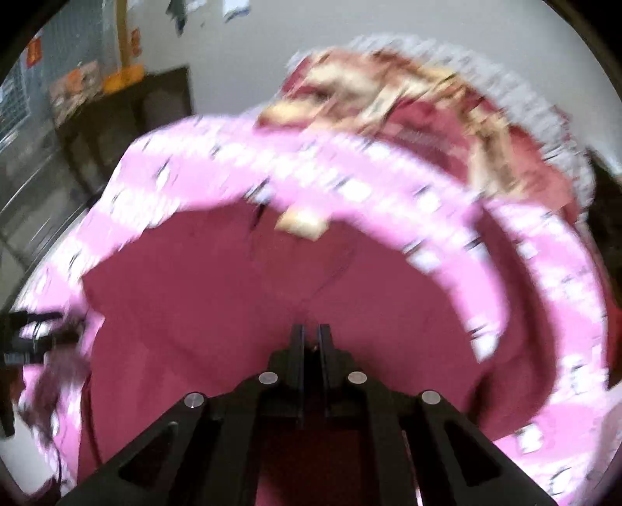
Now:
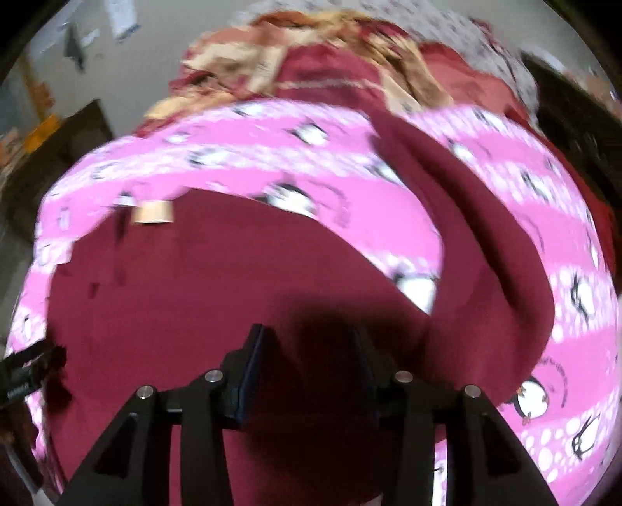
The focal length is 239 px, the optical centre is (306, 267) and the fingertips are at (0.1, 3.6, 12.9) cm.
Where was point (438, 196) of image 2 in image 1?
[508, 282]
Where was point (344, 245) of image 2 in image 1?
[446, 305]
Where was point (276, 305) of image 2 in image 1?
[387, 336]
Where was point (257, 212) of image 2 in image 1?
[394, 261]
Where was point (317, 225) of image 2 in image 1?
[433, 285]
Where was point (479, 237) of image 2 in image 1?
[527, 318]
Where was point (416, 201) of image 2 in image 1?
[493, 282]
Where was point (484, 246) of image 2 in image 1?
[529, 324]
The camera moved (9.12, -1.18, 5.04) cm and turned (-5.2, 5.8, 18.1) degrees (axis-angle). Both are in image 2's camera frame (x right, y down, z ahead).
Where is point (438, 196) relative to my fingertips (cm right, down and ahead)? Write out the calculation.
Match in image 1: (508, 282)
Lens distortion: too large to triangulate
Estimated depth: about 16.9 cm
Right of the camera: about 10.8 cm
Down from the camera: about -5.9 cm
Offset = (right, down, depth) - fingertips = (10.8, -5.9, 16.9) - (0.1, 3.6, 12.9) = (10.7, -9.5, 4.0) cm
Between the fingers? no
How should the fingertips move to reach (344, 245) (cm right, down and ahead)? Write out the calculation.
Match in image 1: (446, 305)
Lens distortion: too large to triangulate
Estimated depth: about 14.5 cm
Right of the camera = (x - centre x) * depth / focal length = (344 - 306) * 14.5 / 239 = 2.3 cm
Down from the camera = (y - centre y) * depth / focal length = (245 - 267) * 14.5 / 239 = -1.3 cm
Offset = (right, down, depth) - fingertips = (2.3, -1.3, 14.5) - (0.1, 3.6, 12.9) = (2.2, -4.9, 1.6) cm
Between the fingers? no
